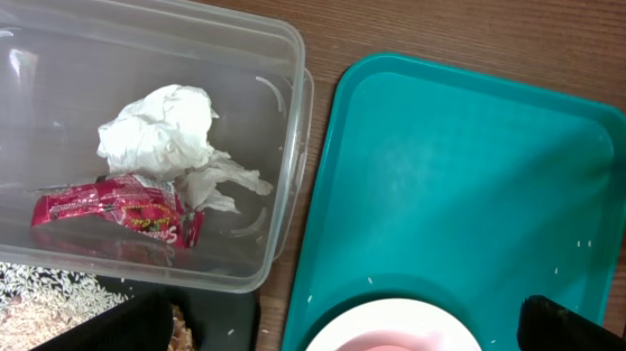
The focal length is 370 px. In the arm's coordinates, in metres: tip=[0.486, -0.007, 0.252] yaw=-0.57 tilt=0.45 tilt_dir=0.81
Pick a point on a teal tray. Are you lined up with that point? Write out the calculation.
Teal tray: at (478, 168)
Going straight down, the gripper lands at: (320, 212)
Offset right in the picture: about 0.154 m
Offset up in the picture: about 0.043 m
Picture right, in the arm's axes = (cos(yaw), sin(yaw)) = (cos(-0.57), sin(-0.57)) = (0.842, -0.540)
Picture up, in the arm's axes = (-sin(yaw), cos(yaw)) = (0.540, 0.842)
Move = offset right * picture right + offset up * picture up = 0.154 * (0.842, -0.540) + 0.043 * (0.540, 0.842) = (0.153, -0.047) m
New position = tip + move = (0.486, -0.007) + (0.153, -0.047) = (0.639, -0.054) m
Length of the move = sqrt(0.153^2 + (-0.047)^2) = 0.160 m
Lined up (within 0.02 m)? 0.160 >= 0.02, so no
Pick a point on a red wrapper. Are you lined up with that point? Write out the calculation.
Red wrapper: at (137, 202)
Going straight down, the gripper lands at: (320, 212)
Offset right in the picture: about -0.145 m
Offset up in the picture: about 0.013 m
Picture right, in the arm's axes = (cos(yaw), sin(yaw)) = (cos(-0.57), sin(-0.57)) = (0.842, -0.540)
Picture up, in the arm's axes = (-sin(yaw), cos(yaw)) = (0.540, 0.842)
Move = offset right * picture right + offset up * picture up = -0.145 * (0.842, -0.540) + 0.013 * (0.540, 0.842) = (-0.115, 0.089) m
New position = tip + move = (0.486, -0.007) + (-0.115, 0.089) = (0.371, 0.082) m
Length of the move = sqrt((-0.115)^2 + 0.089^2) = 0.145 m
Lined up (within 0.02 m)? 0.145 >= 0.02, so no
